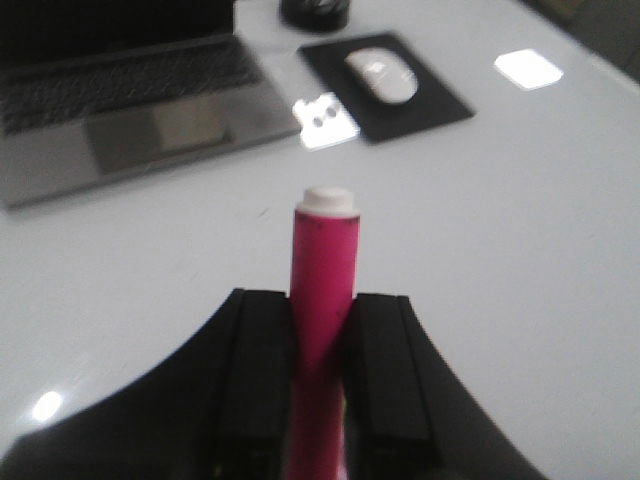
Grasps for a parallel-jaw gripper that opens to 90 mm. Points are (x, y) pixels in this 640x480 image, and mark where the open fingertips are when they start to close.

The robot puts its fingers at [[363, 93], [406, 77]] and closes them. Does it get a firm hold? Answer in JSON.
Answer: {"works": true}

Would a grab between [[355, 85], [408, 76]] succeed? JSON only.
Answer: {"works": true}

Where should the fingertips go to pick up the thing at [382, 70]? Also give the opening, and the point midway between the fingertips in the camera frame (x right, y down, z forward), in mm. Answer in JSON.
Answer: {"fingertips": [[351, 80], [418, 87]], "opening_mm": 88, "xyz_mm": [82, -172, 632]}

